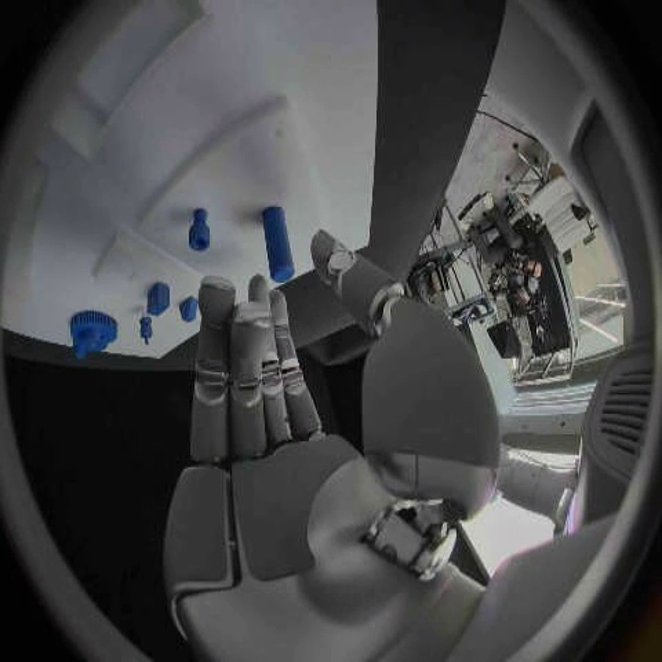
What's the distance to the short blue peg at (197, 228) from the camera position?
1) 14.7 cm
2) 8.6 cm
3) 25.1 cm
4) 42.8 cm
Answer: 2
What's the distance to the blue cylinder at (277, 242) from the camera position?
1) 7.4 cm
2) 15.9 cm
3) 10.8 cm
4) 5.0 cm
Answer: 3
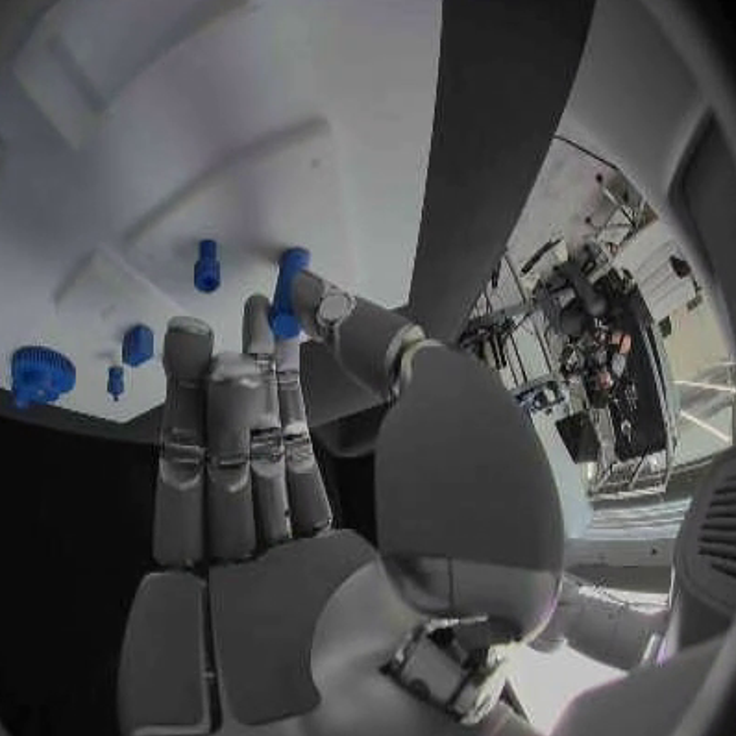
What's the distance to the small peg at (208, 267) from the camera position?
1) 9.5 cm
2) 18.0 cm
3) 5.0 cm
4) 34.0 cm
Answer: 1
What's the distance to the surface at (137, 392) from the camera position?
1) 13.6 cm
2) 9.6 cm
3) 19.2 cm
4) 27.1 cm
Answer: 3
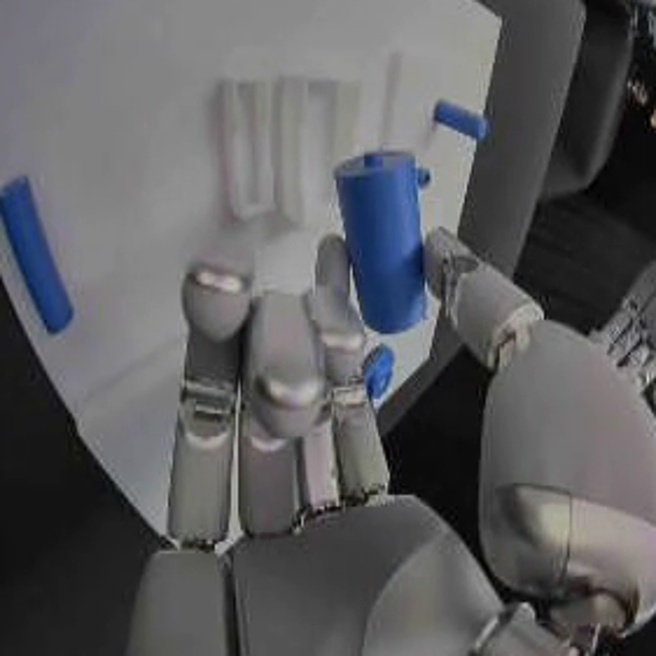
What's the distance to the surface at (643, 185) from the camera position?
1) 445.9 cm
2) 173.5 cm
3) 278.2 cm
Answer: 2
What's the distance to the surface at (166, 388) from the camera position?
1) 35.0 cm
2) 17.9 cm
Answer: 2
